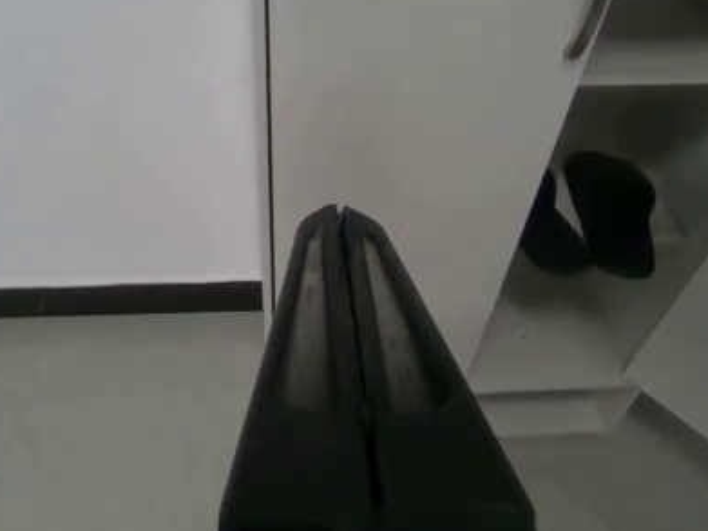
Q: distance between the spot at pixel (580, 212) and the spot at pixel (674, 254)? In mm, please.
116 mm

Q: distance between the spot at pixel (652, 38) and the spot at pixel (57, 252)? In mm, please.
807 mm

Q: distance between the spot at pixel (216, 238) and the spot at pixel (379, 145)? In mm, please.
473 mm

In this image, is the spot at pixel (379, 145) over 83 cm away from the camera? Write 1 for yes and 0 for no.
0

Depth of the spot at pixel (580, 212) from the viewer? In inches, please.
28.5 in

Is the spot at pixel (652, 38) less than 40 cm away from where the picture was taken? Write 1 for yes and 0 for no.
0

